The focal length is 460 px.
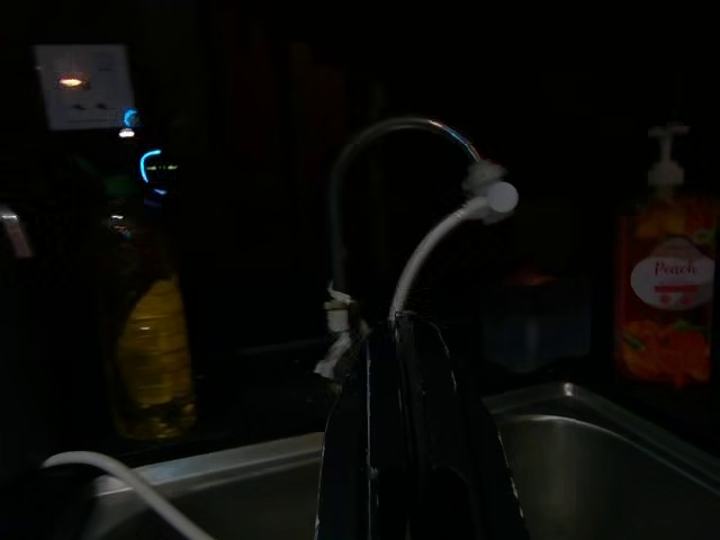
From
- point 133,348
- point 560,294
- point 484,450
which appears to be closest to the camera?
point 484,450

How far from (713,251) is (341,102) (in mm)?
432

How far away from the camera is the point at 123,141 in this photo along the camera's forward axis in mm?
478

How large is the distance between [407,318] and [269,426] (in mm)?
424

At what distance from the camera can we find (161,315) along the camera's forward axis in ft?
1.479

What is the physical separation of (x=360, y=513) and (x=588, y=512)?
526 mm

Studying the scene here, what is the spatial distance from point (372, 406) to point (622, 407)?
20.43 inches

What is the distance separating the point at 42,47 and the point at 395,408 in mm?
547

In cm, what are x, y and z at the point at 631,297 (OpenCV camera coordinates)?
(29.9, 3.7, 49.6)

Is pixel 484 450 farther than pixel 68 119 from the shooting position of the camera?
No

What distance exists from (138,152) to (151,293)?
15.7 centimetres

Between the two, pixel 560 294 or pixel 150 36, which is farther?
pixel 560 294

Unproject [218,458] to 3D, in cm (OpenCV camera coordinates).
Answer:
(-13.9, 19.1, 44.5)

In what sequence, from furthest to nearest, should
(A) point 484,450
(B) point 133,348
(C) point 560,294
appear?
1. (C) point 560,294
2. (B) point 133,348
3. (A) point 484,450

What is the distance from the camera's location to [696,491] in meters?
0.390

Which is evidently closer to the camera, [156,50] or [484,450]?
[484,450]

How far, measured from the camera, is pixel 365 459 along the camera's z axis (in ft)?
0.215

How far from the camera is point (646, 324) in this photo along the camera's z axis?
494 mm

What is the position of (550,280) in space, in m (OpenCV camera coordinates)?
(0.232, 0.020, 0.552)

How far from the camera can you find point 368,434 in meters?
0.068

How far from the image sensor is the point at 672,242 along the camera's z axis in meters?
0.475

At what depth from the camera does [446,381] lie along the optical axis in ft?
0.254

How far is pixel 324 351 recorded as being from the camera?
22.00 inches
